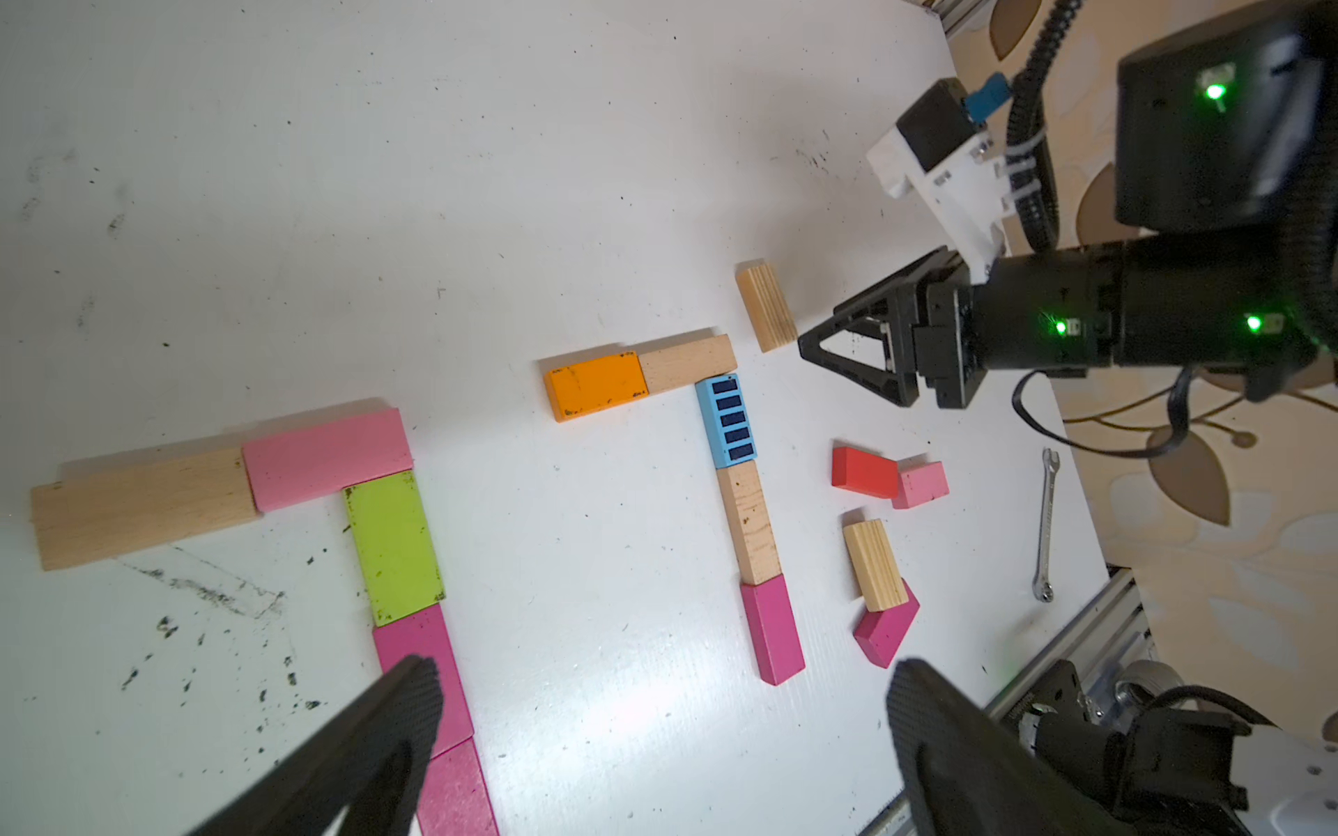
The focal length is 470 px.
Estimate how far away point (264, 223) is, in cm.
22.6
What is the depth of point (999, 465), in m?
0.487
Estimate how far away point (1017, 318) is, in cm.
24.7
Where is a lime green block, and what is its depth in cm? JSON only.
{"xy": [394, 545], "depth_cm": 21.5}
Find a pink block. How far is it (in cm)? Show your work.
Pixel: (326, 457)
Endpoints: (317, 425), (337, 491)
Span in pixels = √((337 - 317)² + (491 - 425)²) = 69 px
Real span ≈ 2.9 cm
Distance from the camera = focal length × real span / span in pixels = 470 × 2.9 / 69 = 19.8 cm
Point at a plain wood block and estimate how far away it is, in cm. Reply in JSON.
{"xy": [145, 507], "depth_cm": 18.0}
